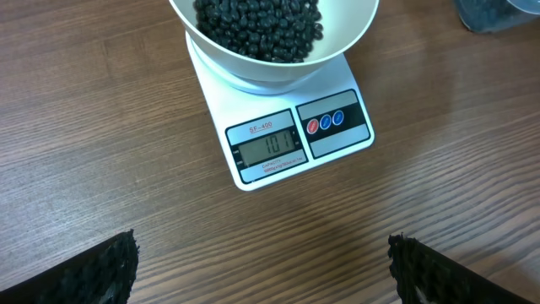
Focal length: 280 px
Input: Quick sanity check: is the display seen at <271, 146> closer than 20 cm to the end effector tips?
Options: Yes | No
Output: Yes
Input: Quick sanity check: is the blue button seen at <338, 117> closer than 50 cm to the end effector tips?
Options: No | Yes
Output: Yes
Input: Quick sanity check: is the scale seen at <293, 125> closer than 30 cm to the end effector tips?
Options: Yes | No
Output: Yes
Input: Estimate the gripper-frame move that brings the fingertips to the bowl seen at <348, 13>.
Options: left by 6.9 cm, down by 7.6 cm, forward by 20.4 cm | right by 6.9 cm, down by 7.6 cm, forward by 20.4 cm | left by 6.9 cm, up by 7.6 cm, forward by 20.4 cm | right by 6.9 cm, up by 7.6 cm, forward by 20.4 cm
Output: right by 6.9 cm, up by 7.6 cm, forward by 20.4 cm
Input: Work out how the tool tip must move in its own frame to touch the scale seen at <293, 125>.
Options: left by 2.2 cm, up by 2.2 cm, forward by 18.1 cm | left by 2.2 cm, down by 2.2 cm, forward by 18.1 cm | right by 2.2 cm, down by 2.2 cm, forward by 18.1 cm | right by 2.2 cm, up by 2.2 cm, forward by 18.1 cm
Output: right by 2.2 cm, down by 2.2 cm, forward by 18.1 cm
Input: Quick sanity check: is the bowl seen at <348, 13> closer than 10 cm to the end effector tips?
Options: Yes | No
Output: No
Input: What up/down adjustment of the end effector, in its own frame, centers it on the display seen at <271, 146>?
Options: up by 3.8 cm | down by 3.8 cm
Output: down by 3.8 cm
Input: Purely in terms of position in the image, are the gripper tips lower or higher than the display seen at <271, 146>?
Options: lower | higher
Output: lower
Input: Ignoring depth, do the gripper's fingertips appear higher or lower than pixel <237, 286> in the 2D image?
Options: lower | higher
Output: higher
